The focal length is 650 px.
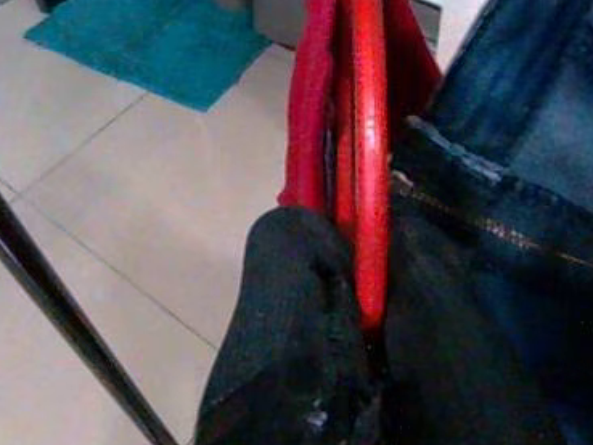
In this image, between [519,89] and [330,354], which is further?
[519,89]

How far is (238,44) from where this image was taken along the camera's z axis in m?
1.158

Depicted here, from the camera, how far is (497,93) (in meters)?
0.141

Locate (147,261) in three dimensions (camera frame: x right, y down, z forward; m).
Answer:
(-0.215, 0.055, 0.940)

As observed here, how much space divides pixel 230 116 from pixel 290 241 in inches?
39.94

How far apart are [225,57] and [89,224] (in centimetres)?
38.6

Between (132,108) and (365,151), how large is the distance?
42.12 inches

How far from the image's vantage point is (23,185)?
3.360 ft

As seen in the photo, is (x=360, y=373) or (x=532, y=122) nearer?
(x=360, y=373)

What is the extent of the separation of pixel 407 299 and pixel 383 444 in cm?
1.6

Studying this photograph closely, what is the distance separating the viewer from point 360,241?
0.079 m

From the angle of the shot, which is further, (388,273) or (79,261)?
(79,261)

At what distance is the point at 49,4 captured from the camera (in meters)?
1.263

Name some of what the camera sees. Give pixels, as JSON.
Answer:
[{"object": "red hanger", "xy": [363, 116]}]

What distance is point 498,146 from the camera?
0.146 m

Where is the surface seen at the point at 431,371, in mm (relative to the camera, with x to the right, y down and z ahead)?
(13, 14, 65)

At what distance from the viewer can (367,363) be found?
6.8 cm

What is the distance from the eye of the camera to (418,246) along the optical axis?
0.256ft
